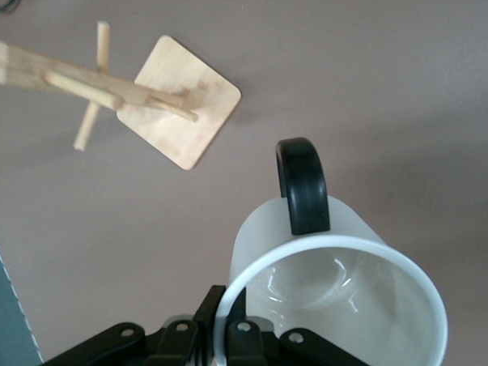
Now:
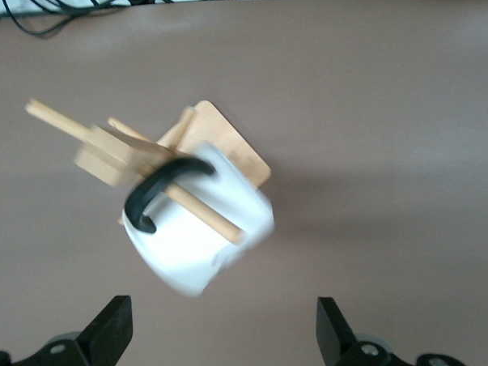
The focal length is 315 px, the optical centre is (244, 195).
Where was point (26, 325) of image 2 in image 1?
[63, 274]
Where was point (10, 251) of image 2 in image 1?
[34, 214]
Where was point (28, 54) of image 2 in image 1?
[0, 31]
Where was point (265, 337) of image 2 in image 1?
hidden
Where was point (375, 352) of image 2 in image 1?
on the gripper
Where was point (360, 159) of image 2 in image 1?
[330, 59]
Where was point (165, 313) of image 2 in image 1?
[173, 247]
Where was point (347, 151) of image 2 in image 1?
[314, 54]
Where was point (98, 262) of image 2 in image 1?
[106, 211]
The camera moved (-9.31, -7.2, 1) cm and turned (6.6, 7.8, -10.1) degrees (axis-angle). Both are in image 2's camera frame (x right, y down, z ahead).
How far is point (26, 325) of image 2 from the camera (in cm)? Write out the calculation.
Same point in image 1: (63, 274)
Lens distortion: small
With the camera's turn undone = (63, 274) rotated by (-6.6, -7.8, 10.1) degrees = (-23, 282)
Disparity in x = -23 - 26 = -49 px
Pixels from centre = -23 - 244 = -267 px
Depth = (focal length * move right - pixels from centre * move ahead) / disparity = (315 * (-9.31) - (-267) * 1) / (-49) = (-2932.65 - (-267)) / (-49) = -2665.65 / (-49) = 54.4 cm
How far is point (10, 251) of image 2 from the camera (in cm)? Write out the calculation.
Same point in image 1: (34, 214)
Lens distortion: small
With the camera's turn undone = (34, 214) rotated by (-6.6, -7.8, 10.1) degrees = (-40, 209)
Disparity in x = -40 - 10 = -50 px
Pixels from centre = -40 - 244 = -284 px
Depth = (focal length * move right - pixels from centre * move ahead) / disparity = (315 * (-9.31) - (-284) * 1) / (-50) = (-2932.65 - (-284)) / (-50) = -2648.65 / (-50) = 53.0 cm
